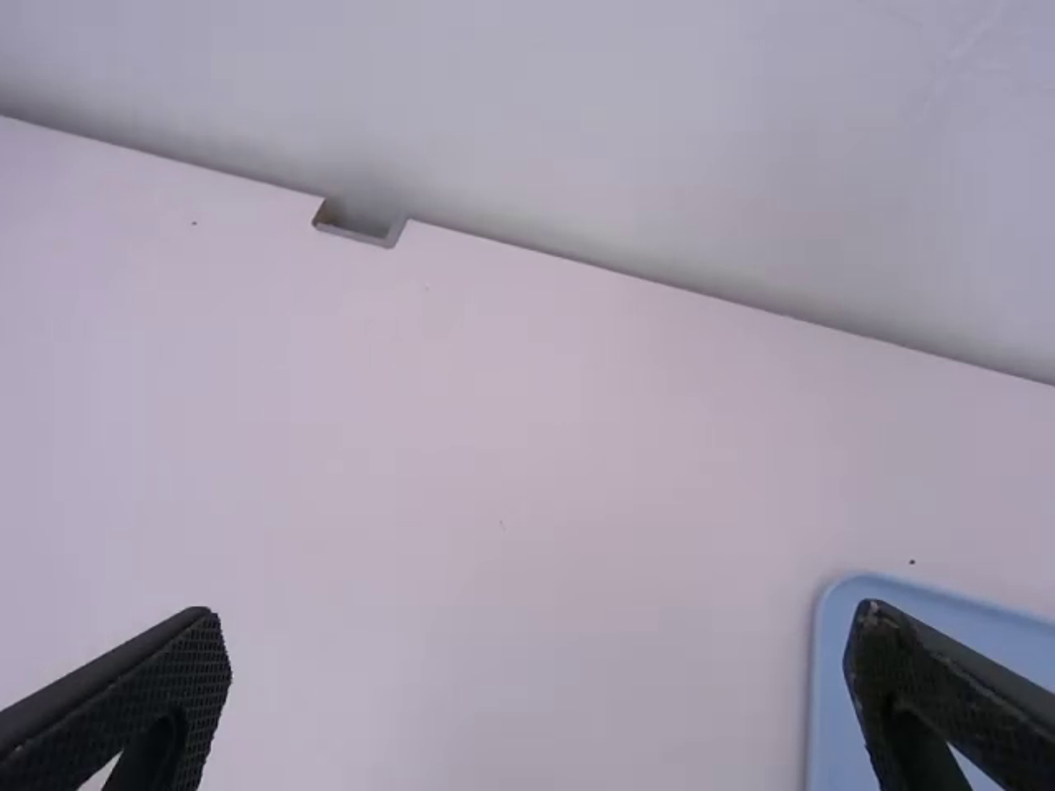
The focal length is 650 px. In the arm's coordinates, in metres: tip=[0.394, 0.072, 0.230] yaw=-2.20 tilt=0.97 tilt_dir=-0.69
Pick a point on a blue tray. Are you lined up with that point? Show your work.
Blue tray: pixel (836, 711)
Spot straight below the gripper: (492, 729)
Gap right in the image ≈ 0.184 m
Gap up in the image ≈ 0.007 m
Image right, in the arm's axes = (cos(yaw), sin(yaw)) = (cos(-2.20), sin(-2.20)) = (-0.589, -0.808)
Image up, in the arm's axes = (-sin(yaw), cos(yaw)) = (0.808, -0.589)
Move = gap right × image right + gap up × image up = 0.184 × (-0.589, -0.808) + 0.007 × (0.808, -0.589) = (-0.103, -0.153) m
Target = tip + move = (0.394, 0.072) + (-0.103, -0.153) = (0.291, -0.081) m
Distance to move = √((-0.103)² + (-0.153)²) = 0.184 m
Lined up (within 0.02 m)? 0.184 ≥ 0.02, so no
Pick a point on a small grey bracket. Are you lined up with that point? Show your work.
Small grey bracket: pixel (365, 236)
Spot straight below the gripper: (492, 729)
Gap right in the image ≈ -0.100 m
Gap up in the image ≈ 0.322 m
Image right, in the arm's axes = (cos(yaw), sin(yaw)) = (cos(-2.20), sin(-2.20)) = (-0.589, -0.808)
Image up, in the arm's axes = (-sin(yaw), cos(yaw)) = (0.808, -0.589)
Move = gap right × image right + gap up × image up = -0.100 × (-0.589, -0.808) + 0.322 × (0.808, -0.589) = (0.319, -0.109) m
Target = tip + move = (0.394, 0.072) + (0.319, -0.109) = (0.713, -0.037) m
Distance to move = √(0.319² + (-0.109)²) = 0.337 m
Lined up (within 0.02 m)? 0.337 ≥ 0.02, so no
